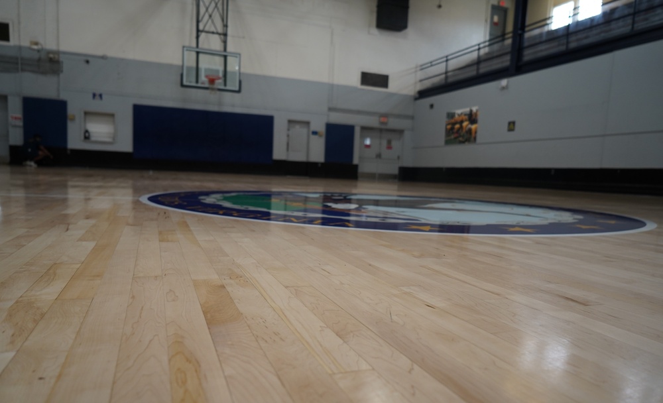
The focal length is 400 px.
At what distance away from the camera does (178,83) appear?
11.6 m

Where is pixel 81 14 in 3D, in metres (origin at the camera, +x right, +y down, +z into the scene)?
(-6.56, -4.92, 10.63)

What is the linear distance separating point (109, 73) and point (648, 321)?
12.7 metres

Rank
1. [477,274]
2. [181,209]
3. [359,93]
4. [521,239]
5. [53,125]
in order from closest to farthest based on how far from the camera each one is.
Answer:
[477,274] < [521,239] < [181,209] < [53,125] < [359,93]

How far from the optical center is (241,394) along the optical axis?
2.22 ft

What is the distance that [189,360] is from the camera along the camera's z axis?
777 millimetres

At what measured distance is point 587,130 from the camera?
848 centimetres

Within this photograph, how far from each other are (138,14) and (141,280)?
39.5ft

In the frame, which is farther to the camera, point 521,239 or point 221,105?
point 221,105

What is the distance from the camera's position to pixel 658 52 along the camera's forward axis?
7.22 metres

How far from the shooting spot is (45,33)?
10.5 metres

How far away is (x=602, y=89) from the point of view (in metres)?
8.18

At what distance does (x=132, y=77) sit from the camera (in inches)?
441

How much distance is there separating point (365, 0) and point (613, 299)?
13423mm

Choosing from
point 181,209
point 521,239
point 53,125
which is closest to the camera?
point 521,239

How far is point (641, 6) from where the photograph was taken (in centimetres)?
880

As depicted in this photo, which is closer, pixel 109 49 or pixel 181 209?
pixel 181 209

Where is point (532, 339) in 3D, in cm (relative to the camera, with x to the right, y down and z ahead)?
(47, 32, 94)

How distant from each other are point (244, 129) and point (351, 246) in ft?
36.0

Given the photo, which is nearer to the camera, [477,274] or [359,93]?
[477,274]

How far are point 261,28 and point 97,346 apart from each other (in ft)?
41.2

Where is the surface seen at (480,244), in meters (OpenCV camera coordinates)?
(0.80, 0.23, 2.17)

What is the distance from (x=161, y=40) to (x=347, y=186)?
7211mm
